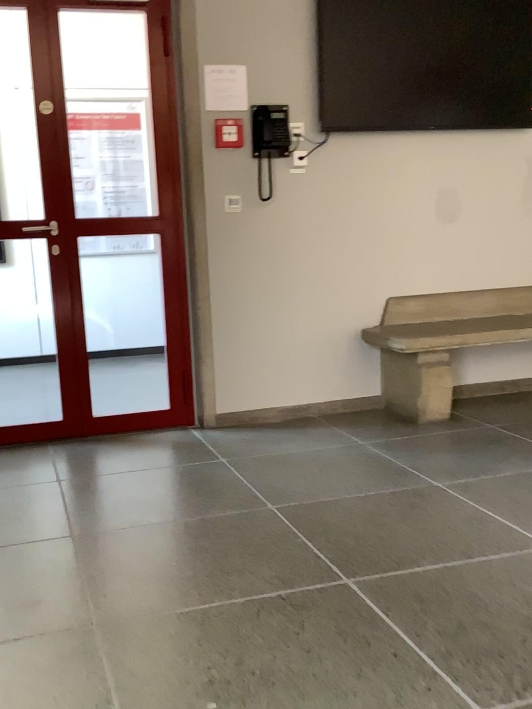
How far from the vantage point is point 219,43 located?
4.01m

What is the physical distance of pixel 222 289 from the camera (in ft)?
13.7

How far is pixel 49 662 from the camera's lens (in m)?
1.89

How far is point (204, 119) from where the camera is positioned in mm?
4028

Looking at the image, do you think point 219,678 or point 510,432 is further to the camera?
point 510,432

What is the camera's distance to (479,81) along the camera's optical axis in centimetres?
442

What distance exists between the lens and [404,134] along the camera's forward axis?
4359mm

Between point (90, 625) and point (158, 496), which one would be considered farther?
point (158, 496)

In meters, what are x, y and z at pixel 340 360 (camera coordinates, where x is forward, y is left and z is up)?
(4.45, -0.41, -0.04)

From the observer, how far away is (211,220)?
13.5 ft

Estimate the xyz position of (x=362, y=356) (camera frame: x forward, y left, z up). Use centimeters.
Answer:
(450, -54, -1)

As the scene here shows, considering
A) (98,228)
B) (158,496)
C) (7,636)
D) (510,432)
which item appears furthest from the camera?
(98,228)

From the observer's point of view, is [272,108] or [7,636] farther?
[272,108]

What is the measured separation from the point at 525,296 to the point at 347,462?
1.85 metres

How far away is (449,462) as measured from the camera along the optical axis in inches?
135

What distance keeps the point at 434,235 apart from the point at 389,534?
2.32 meters

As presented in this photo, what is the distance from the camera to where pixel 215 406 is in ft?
13.9

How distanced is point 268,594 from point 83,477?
1401mm

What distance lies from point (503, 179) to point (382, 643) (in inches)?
130

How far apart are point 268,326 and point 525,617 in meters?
2.47

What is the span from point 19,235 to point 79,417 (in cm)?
94

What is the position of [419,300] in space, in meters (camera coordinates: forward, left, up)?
(4.52, -0.85, 0.30)

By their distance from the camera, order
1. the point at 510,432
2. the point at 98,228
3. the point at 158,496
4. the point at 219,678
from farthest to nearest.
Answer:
the point at 98,228 > the point at 510,432 > the point at 158,496 > the point at 219,678
